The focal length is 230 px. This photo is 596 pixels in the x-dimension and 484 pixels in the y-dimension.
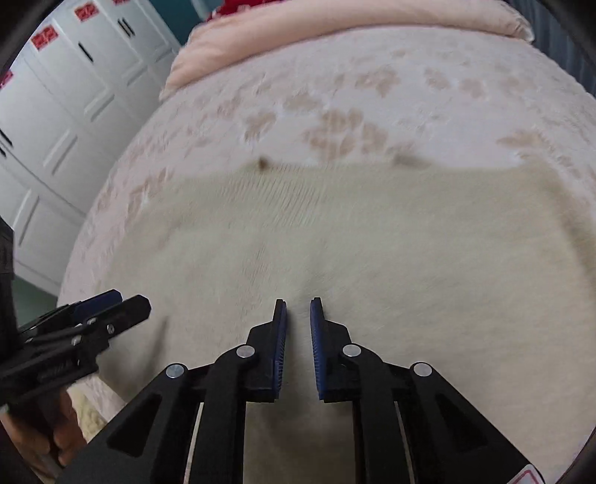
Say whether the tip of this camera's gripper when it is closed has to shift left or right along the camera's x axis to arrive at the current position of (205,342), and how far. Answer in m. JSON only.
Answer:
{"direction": "left", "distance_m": 0.063}

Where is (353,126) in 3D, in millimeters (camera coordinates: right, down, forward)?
(61, -141, 231)

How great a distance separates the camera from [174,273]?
0.585ft

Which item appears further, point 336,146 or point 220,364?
point 336,146

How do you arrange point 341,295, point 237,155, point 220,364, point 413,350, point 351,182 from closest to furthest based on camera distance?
point 220,364
point 413,350
point 341,295
point 351,182
point 237,155

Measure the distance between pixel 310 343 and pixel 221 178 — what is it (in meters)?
0.195

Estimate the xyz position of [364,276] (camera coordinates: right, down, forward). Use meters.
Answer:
(0.037, 0.015, 0.129)

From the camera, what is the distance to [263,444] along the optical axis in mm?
94

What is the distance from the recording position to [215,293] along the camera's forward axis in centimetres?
15.3

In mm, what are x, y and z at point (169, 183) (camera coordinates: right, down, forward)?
(-206, -105, 314)

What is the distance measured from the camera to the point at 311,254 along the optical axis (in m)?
0.148

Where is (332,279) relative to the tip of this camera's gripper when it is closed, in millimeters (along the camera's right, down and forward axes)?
(18, -19, 5)

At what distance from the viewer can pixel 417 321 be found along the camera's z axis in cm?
10.5

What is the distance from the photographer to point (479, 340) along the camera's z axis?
8.9cm

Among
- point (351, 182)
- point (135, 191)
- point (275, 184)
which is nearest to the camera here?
point (351, 182)

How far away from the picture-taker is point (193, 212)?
0.727ft

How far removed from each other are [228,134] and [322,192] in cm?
23.9

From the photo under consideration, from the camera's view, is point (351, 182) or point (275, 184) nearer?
point (351, 182)

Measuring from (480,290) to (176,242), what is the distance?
250 mm

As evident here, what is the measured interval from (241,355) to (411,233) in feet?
0.385

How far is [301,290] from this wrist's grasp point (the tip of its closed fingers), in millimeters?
15

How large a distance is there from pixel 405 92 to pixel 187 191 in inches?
12.42

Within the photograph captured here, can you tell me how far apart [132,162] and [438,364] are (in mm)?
693

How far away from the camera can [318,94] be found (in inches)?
11.54

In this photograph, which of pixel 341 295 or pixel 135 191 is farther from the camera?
pixel 135 191

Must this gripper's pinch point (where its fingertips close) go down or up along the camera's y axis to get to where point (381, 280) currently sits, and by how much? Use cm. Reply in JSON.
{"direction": "up", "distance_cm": 1.9}

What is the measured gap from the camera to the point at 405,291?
116 millimetres
